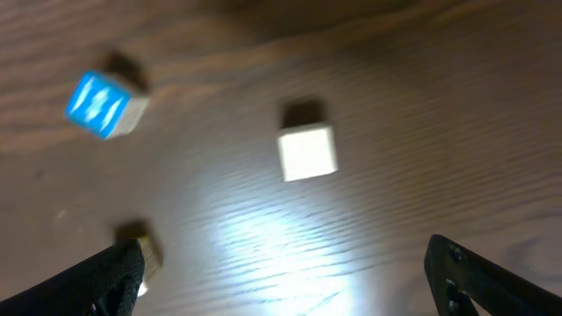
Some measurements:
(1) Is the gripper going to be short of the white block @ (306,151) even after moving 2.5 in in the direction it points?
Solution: Yes
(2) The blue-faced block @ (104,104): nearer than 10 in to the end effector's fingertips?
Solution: Yes
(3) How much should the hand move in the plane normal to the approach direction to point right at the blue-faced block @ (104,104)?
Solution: Left 10.7 cm, up 2.9 cm
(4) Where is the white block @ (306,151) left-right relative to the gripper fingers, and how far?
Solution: Right 1.7 cm
